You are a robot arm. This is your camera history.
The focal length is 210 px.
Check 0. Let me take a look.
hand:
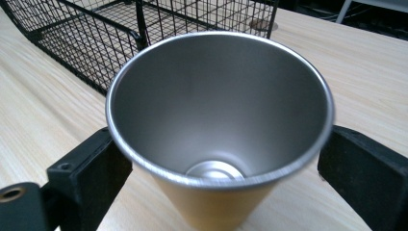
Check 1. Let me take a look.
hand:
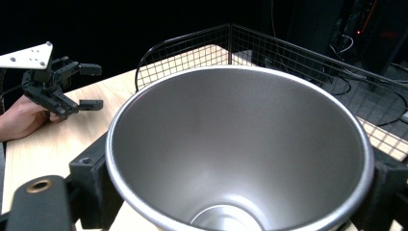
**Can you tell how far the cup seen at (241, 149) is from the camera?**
4.9 in

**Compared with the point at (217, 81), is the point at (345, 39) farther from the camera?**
Yep

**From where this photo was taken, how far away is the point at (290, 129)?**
3.9 in

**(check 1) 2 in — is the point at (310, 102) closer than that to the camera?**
Nope

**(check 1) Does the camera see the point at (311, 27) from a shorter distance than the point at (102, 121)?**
Nope

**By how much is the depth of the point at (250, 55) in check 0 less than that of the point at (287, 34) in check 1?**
61.0 in

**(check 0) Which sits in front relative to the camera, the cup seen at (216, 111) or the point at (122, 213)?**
The cup seen at (216, 111)

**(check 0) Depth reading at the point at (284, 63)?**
4.0 in

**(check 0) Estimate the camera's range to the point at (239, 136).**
5.0 in

